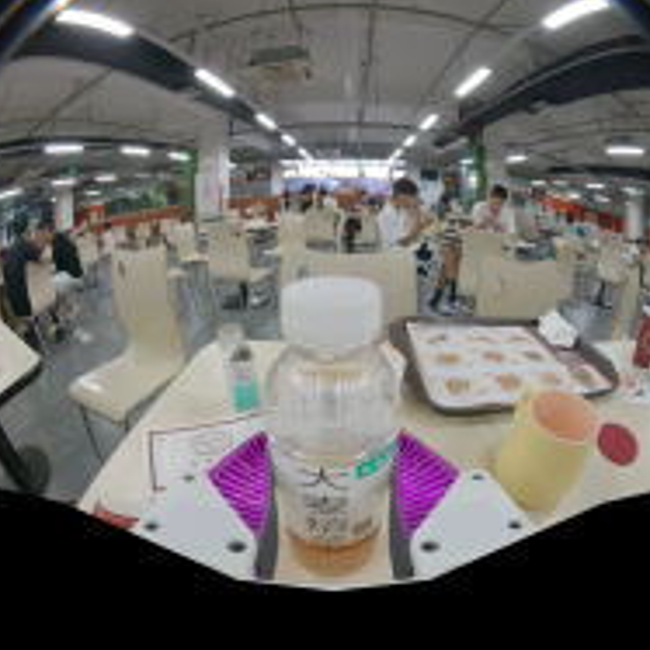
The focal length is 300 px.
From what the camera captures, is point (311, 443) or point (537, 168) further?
point (537, 168)

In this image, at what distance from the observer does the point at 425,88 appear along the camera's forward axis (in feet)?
14.240

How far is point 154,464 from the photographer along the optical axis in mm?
268

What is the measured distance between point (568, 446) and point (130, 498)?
0.403m

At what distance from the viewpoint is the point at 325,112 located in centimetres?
592.8

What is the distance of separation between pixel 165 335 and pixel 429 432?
1023 millimetres

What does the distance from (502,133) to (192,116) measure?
24.164ft

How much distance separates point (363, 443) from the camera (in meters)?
0.098

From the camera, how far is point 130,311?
3.454 feet

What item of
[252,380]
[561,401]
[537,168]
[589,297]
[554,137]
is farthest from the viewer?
[537,168]

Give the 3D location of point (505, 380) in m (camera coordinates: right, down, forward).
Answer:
(0.272, 0.086, 0.396)

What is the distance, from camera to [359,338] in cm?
9.5

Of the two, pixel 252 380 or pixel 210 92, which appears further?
pixel 210 92

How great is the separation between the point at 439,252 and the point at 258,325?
1857mm

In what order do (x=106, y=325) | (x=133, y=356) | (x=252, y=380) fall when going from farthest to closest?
(x=106, y=325)
(x=133, y=356)
(x=252, y=380)

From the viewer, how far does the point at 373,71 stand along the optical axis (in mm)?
3957

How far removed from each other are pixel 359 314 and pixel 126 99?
679.3 centimetres

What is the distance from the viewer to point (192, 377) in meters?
0.439

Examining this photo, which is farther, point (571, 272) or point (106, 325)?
point (106, 325)

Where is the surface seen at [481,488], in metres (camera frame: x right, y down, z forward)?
(0.052, 0.056, 0.082)

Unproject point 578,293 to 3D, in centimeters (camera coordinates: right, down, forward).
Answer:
(415.2, -47.4, 364.1)

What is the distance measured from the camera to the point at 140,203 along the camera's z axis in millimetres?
6421

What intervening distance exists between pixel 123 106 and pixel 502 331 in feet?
23.231
